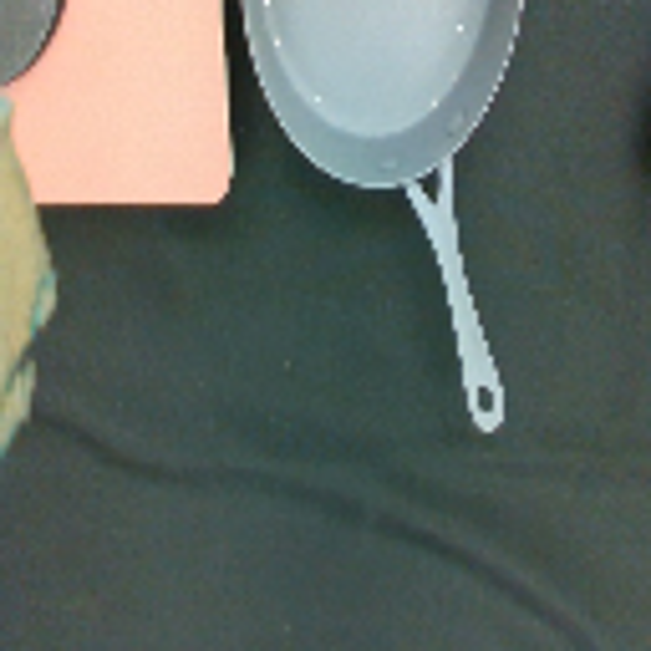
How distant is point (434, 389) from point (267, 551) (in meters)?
0.13

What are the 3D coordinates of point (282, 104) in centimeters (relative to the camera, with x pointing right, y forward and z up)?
(-1.8, 26.9, 7.4)

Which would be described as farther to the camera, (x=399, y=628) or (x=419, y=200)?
(x=399, y=628)

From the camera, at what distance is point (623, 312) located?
337 millimetres

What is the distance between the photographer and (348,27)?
0.932 ft

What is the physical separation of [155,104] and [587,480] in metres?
0.29

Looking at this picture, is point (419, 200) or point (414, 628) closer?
point (419, 200)

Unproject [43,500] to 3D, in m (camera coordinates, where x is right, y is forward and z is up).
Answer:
(-0.162, 0.360, -0.073)

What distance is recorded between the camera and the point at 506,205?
0.32 m

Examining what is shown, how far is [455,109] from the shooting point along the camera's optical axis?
0.28 metres

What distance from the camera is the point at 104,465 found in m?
0.35

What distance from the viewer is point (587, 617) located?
403mm

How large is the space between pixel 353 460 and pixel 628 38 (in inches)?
8.39

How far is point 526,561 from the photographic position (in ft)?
1.27

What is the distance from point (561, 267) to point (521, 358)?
0.04 m

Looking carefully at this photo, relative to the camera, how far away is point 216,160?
0.877 ft

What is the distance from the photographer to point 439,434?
1.168 feet

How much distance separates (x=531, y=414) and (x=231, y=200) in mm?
190

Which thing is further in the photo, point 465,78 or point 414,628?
point 414,628

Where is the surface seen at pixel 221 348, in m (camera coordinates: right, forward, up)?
(-0.056, 0.334, -0.007)

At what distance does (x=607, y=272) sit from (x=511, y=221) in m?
0.06
